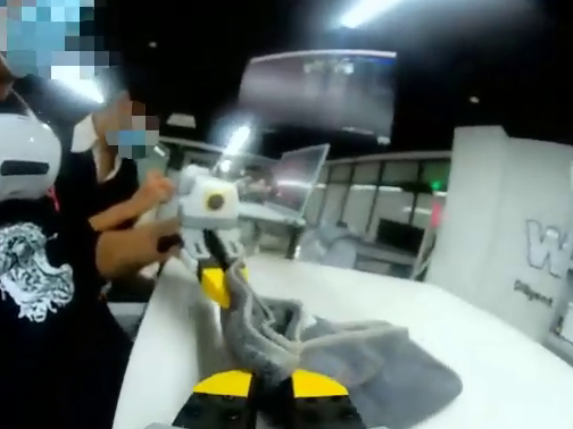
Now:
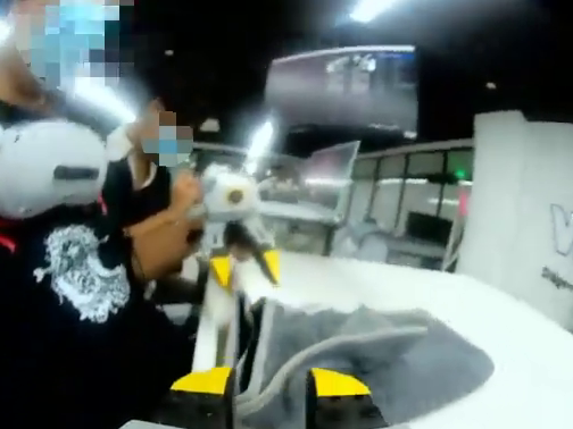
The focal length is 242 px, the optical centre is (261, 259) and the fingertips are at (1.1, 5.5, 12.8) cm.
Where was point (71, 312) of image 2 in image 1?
[12, 311]
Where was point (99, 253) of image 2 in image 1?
[46, 251]
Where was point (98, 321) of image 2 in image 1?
[36, 321]
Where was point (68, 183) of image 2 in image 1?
[16, 178]
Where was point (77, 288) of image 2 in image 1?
[20, 286]
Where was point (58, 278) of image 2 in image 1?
[2, 275]
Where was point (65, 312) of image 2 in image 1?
[7, 311]
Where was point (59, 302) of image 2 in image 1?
[1, 300]
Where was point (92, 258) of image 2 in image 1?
[39, 255]
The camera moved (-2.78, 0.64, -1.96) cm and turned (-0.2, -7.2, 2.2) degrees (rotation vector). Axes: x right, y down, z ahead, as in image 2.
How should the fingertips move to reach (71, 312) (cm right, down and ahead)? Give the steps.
Match in image 1: (12, 311)
Lens distortion: too large to triangulate
Estimated depth ≈ 16.9 cm
Right of the camera ≈ -17.7 cm
Down from the camera ≈ 5.0 cm
From the fingertips = (right, down, depth) − fingertips = (-17.7, 5.0, 16.9) − (1.1, 5.5, 12.8) = (-18.8, -0.5, 4.1) cm
Would the fingertips close on that exact spot? no
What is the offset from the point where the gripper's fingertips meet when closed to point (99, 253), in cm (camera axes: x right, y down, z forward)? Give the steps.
Match in image 1: (46, 251)
Lens distortion: too large to triangulate
Estimated depth ≈ 24.2 cm
Right of the camera ≈ -19.4 cm
Down from the camera ≈ -0.7 cm
From the fingertips = (right, down, depth) − fingertips = (-19.4, -0.7, 24.2) − (1.1, 5.5, 12.8) = (-20.5, -6.2, 11.4) cm
Would the fingertips close on that exact spot? no
